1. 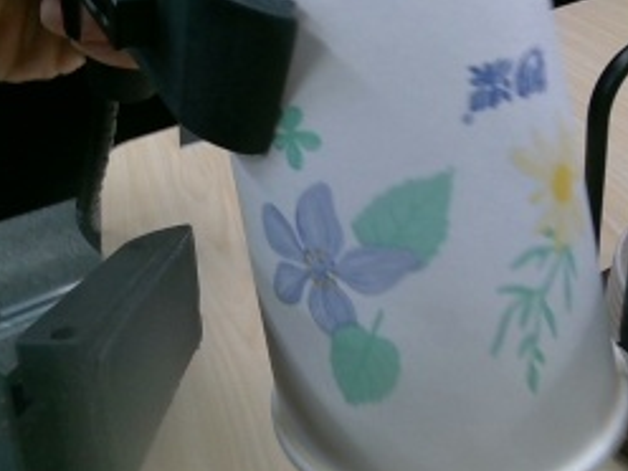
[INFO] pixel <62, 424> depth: 3 inches
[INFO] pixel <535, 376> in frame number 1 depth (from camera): 3 inches
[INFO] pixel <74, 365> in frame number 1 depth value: 3 inches
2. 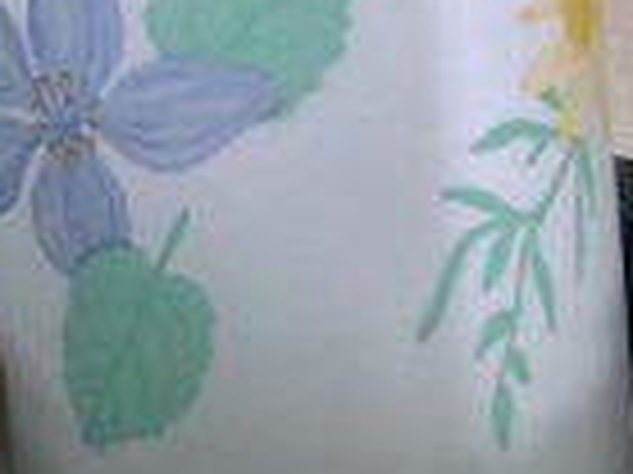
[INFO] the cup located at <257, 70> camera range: 2 inches
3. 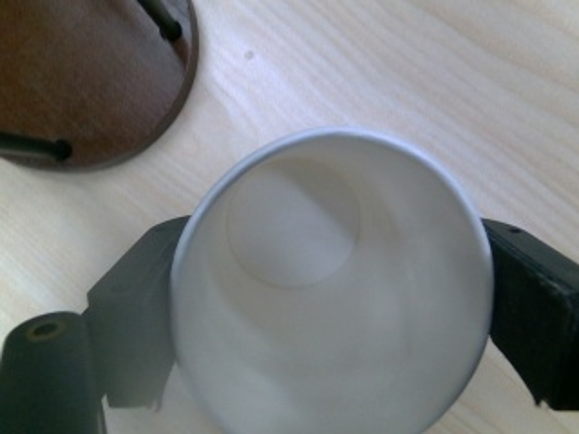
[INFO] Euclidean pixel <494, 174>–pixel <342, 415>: 5 inches
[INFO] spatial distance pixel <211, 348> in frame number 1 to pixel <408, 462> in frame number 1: 8 inches
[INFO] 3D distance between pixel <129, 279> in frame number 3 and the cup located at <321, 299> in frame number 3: 3 inches
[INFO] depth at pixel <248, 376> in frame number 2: 2 inches
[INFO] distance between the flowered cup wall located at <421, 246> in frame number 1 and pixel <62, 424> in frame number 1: 2 inches
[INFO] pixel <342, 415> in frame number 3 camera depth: 3 inches
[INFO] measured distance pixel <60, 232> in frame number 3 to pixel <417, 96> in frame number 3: 6 inches
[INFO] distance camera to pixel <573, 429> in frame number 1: 3 inches
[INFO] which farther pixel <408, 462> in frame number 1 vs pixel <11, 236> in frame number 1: pixel <11, 236> in frame number 1
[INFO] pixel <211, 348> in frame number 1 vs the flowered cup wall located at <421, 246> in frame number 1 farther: pixel <211, 348> in frame number 1
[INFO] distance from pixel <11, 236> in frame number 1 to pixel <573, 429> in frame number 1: 66 inches
